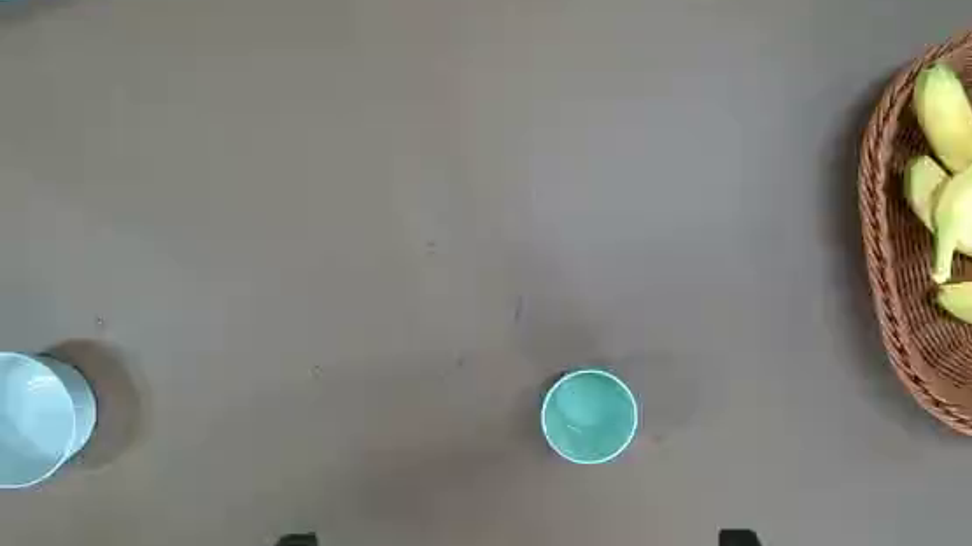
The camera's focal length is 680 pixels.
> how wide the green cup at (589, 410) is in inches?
~3.3in
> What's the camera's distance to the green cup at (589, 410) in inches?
~24.3in
